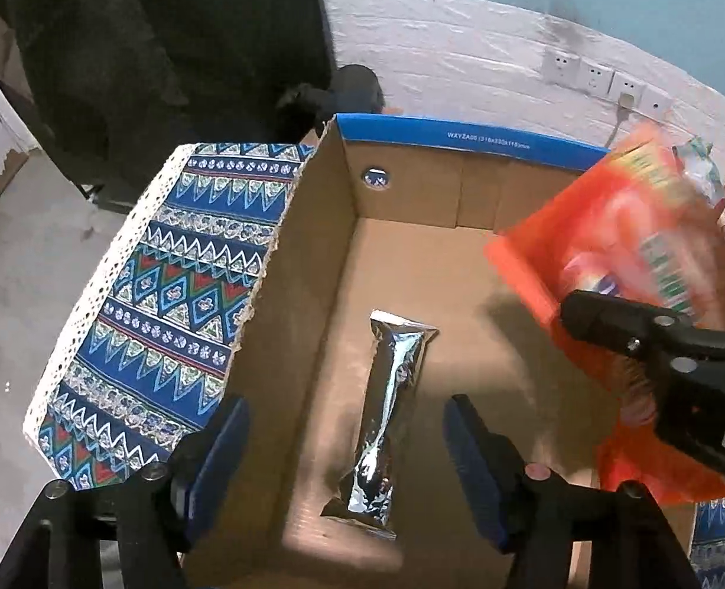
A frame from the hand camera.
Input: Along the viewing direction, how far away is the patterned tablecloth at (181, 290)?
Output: 309 millimetres
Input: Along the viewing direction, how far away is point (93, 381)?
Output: 260 millimetres
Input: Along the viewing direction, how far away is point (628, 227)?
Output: 102 millimetres
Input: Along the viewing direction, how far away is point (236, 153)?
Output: 375 millimetres
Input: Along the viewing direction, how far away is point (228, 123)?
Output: 549 millimetres
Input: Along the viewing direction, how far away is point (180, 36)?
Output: 362 millimetres
